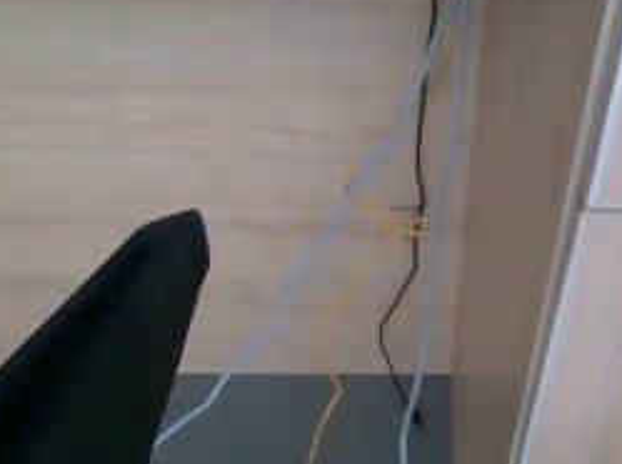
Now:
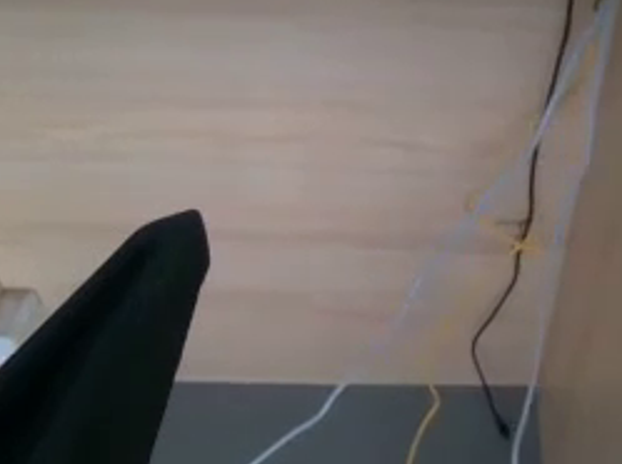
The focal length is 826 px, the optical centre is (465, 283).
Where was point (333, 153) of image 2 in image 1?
[216, 139]
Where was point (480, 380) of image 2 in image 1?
[388, 368]
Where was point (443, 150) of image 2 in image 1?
[326, 135]
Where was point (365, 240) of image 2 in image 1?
[260, 227]
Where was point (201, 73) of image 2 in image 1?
[74, 59]
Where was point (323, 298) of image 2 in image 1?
[225, 286]
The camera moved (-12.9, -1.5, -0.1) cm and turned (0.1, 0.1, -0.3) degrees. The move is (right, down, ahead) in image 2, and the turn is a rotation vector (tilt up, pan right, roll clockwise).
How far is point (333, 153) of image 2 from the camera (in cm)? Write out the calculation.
In image 1: (216, 139)
Lens distortion: small
With the camera's turn undone = (216, 139) rotated by (-0.1, -0.1, 0.3) degrees = (215, 139)
Shift in x = 215 - 333 = -118 px
Pixels from centre = 215 - 465 = -250 px
Depth = (focal length * move right - pixels from centre * move ahead) / shift = (826 * (-12.9) - (-250) * (-0.1)) / (-118) = (-10655.4 - 25) / (-118) = -10680.4 / (-118) = 90.5 cm
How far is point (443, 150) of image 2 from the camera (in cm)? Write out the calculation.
In image 1: (326, 135)
Lens distortion: small
With the camera's turn undone = (326, 135) rotated by (-0.1, -0.1, 0.3) degrees = (325, 136)
Shift in x = 325 - 443 = -118 px
Pixels from centre = 325 - 465 = -140 px
Depth = (focal length * move right - pixels from centre * move ahead) / shift = (826 * (-12.9) - (-140) * (-0.1)) / (-118) = (-10655.4 - 14) / (-118) = -10669.4 / (-118) = 90.4 cm
